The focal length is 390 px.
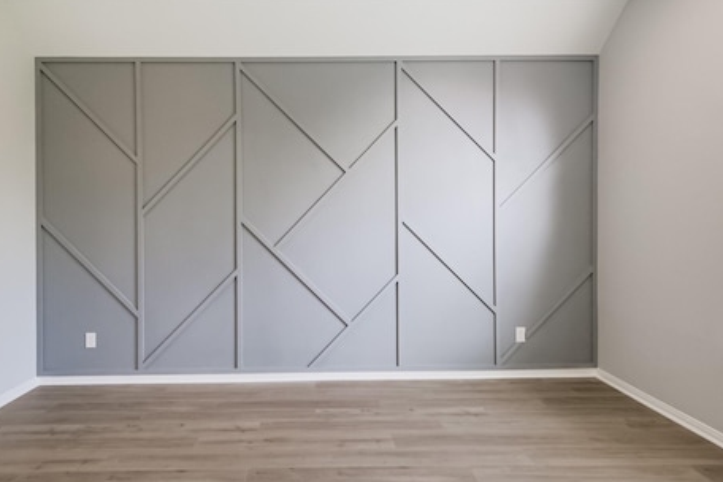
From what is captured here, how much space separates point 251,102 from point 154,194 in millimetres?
1108

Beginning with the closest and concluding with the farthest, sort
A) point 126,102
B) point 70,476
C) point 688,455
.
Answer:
point 70,476, point 688,455, point 126,102

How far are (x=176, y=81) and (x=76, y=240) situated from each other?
1.55 meters

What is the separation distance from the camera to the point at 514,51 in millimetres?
3344

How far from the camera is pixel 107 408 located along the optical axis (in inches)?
108

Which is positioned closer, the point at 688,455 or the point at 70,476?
the point at 70,476

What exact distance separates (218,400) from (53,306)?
1598mm

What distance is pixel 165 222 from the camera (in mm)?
3118

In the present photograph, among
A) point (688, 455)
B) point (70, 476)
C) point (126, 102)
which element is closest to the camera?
point (70, 476)

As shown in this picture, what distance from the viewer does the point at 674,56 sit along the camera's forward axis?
2.80 meters

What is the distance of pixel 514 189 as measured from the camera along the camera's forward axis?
11.4ft

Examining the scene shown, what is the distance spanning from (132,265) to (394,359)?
2.32 metres

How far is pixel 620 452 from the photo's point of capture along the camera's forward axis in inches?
99.6

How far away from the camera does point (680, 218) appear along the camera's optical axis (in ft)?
9.30

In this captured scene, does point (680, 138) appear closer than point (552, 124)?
Yes

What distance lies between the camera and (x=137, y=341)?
3128 millimetres

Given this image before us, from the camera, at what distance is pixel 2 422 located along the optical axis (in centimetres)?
249

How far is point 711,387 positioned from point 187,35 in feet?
14.0

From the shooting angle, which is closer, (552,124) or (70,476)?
(70,476)

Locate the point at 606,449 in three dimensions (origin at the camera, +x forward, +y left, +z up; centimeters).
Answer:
(255, -140, -121)

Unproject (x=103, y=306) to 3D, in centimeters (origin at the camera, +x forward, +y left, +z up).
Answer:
(309, 215, -54)

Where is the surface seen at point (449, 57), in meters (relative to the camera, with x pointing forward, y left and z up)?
(3.30, -0.71, 1.54)

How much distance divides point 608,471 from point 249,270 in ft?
8.53
